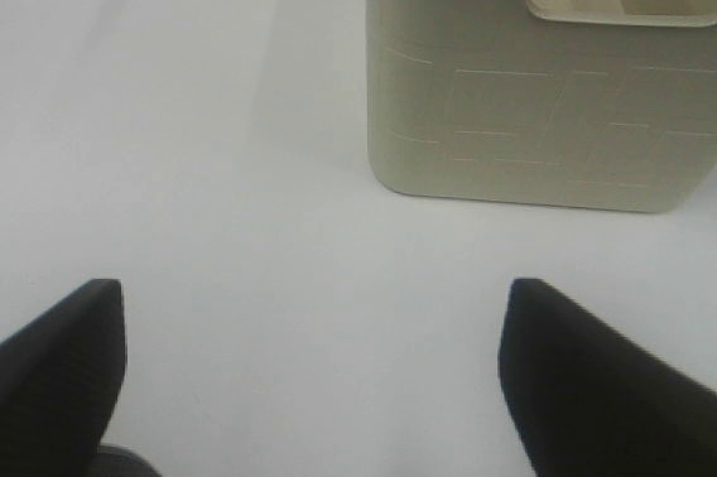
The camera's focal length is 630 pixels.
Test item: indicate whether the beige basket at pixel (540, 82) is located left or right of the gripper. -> Going by the photo, right.
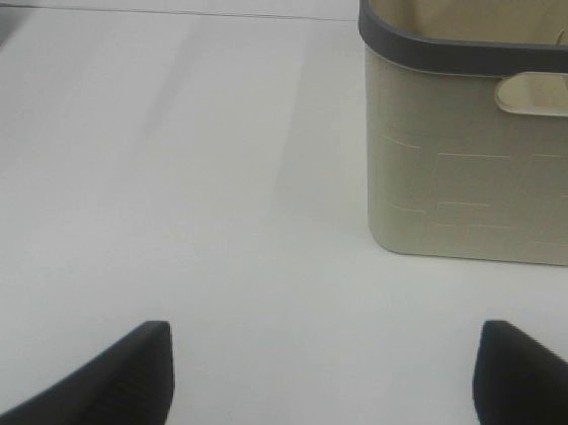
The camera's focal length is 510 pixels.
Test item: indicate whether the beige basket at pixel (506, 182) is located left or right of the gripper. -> Going by the photo, right.
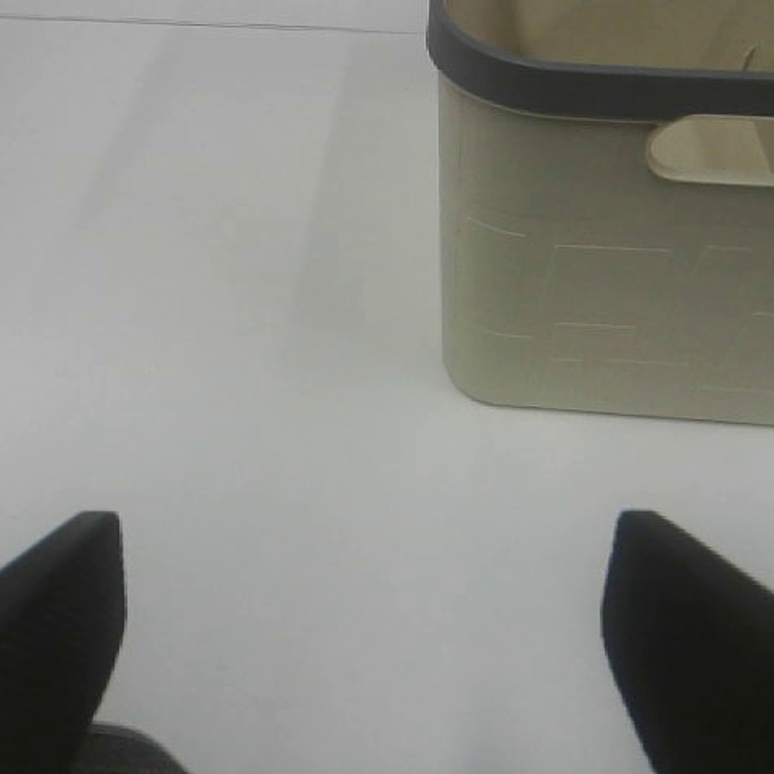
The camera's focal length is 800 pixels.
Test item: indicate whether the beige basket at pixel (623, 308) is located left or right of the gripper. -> Going by the photo, right.
